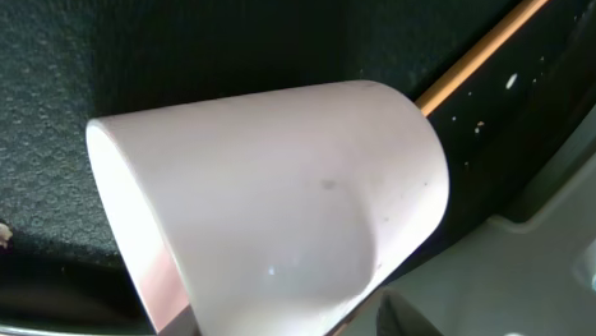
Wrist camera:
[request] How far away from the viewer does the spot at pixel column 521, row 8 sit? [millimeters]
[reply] Maybe 179 millimeters.
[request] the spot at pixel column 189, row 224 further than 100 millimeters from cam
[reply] No.
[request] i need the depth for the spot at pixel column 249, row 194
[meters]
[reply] It's roughly 0.084 meters from the lens.
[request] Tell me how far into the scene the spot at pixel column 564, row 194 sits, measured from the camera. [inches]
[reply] The spot at pixel column 564, row 194 sits about 7.8 inches away.
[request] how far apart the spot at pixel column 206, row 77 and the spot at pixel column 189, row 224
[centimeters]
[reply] About 6.9 centimeters.
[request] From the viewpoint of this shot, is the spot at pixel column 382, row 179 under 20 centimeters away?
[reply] Yes.
